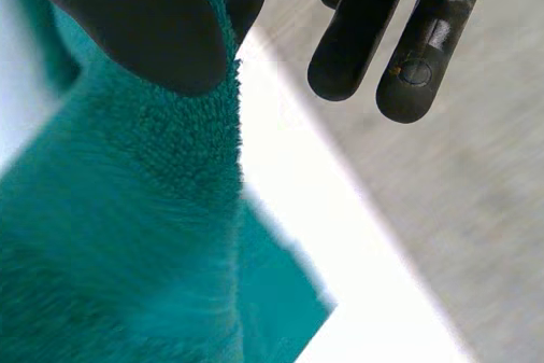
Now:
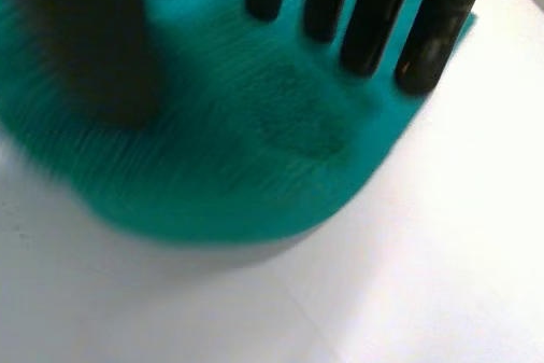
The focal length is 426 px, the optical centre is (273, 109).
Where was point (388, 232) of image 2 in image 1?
out of view
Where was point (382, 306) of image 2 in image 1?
out of view
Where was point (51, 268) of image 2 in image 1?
out of view
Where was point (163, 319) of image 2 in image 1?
out of view
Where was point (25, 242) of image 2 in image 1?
out of view
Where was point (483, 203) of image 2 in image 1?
out of view
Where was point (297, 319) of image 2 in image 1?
out of view
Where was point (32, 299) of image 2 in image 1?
out of view
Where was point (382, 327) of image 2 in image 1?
out of view
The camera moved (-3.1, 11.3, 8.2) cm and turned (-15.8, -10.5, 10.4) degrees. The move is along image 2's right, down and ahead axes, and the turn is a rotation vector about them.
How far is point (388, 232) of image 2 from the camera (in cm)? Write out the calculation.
Match in image 1: out of view, so can't triangulate
Depth ≈ 18.4 cm
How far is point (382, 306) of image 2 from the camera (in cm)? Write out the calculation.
Match in image 1: out of view, so can't triangulate
Depth ≈ 16.3 cm
